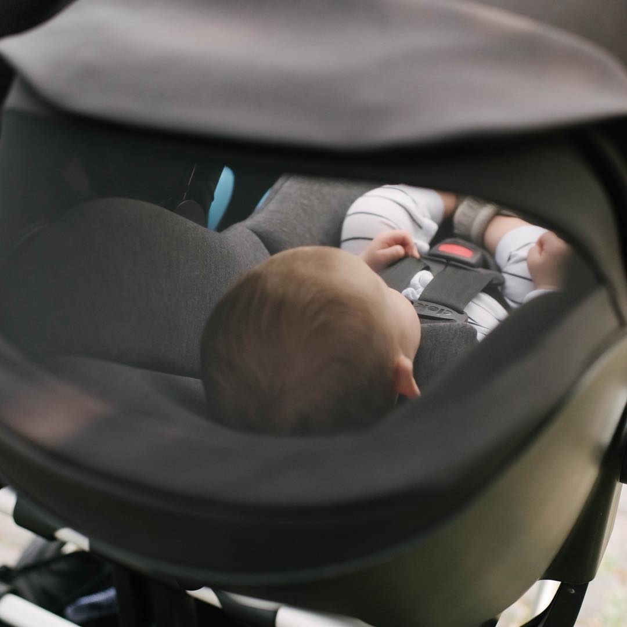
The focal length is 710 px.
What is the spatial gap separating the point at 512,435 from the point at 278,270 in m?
0.30

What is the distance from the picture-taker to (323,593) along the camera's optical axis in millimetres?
429

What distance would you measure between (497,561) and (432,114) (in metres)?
0.30

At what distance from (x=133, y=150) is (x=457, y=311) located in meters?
0.42

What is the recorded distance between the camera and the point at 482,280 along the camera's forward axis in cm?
86

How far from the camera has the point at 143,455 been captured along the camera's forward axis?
359mm

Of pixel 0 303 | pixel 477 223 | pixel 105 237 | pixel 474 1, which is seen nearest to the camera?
pixel 474 1

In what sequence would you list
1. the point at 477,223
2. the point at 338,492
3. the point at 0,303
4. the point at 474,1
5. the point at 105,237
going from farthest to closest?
1. the point at 477,223
2. the point at 105,237
3. the point at 0,303
4. the point at 474,1
5. the point at 338,492

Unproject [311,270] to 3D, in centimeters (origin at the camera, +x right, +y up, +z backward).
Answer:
(0, 4, -59)

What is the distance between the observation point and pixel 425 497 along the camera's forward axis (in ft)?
1.07

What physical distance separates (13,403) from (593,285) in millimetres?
326

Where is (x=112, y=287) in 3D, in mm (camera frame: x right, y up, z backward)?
(-156, 20, -551)

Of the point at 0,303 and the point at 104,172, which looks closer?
the point at 0,303

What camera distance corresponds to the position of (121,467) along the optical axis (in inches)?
14.0

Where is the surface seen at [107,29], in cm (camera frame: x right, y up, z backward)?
(-12, 17, -41)

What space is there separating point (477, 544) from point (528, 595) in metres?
0.82

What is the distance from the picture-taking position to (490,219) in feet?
3.12

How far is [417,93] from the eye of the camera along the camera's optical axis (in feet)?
1.12

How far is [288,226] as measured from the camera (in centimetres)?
103

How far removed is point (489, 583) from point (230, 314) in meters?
0.28

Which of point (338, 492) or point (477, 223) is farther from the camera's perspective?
point (477, 223)

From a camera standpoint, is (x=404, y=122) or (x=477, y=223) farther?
(x=477, y=223)

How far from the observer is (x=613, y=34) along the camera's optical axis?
394mm
